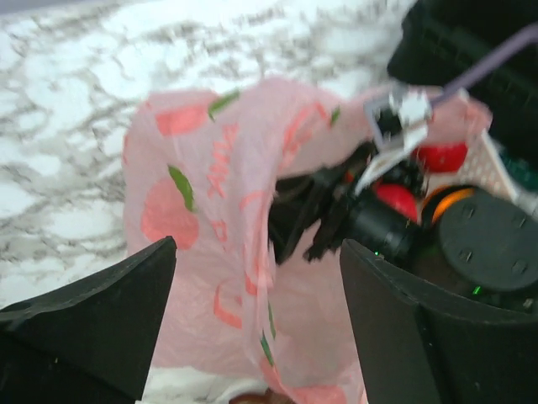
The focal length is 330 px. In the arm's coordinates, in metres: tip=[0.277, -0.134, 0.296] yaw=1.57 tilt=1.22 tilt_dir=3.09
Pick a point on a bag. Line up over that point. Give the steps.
Bag: pixel (252, 252)
Spot straight below the gripper: (247, 271)
Error right in the image ≈ 0.003 m
Error up in the image ≈ 0.011 m
Image right, in the arm's axes = (cos(yaw), sin(yaw)) = (cos(1.57), sin(1.57)) = (0.001, 1.000)
Image up, in the arm's axes = (-sin(yaw), cos(yaw)) = (-1.000, 0.001)
Move = error right × image right + error up × image up = 0.003 × (0.001, 1.000) + 0.011 × (-1.000, 0.001) = (-0.011, 0.003) m
Target = tip + move = (0.277, -0.134) + (-0.011, 0.003) = (0.266, -0.131) m
Length of the move = √((-0.011)² + 0.003²) = 0.011 m
Already lined up (within 0.02 m)? 0.011 < 0.02, so yes
